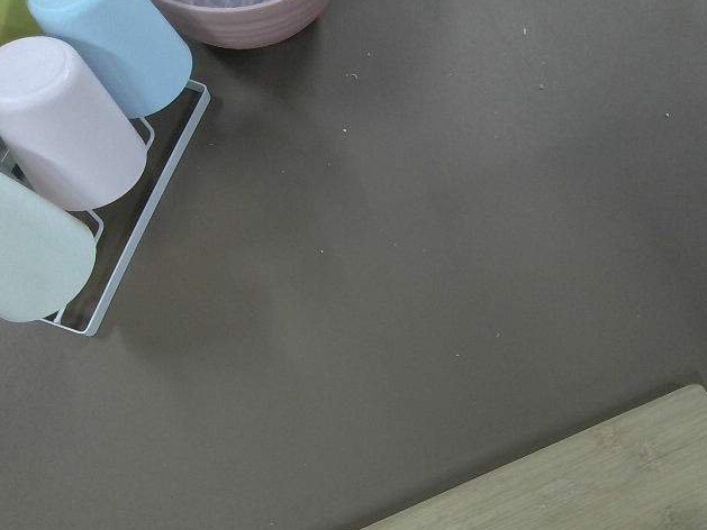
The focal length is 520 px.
Of the surface at column 500, row 328 and the surface at column 371, row 75, the shallower in depth is the surface at column 500, row 328.
The surface at column 500, row 328 lies at a distance from the surface at column 21, row 136 of about 35 cm.
The surface at column 21, row 136 sits 29 cm from the camera.
Along the camera's viewing axis, the surface at column 196, row 117 is 45 cm out.
The estimated distance from the surface at column 97, row 376 to the surface at column 196, row 117 is 23 cm.
The distance from the camera to the surface at column 99, row 281 is 42 cm.
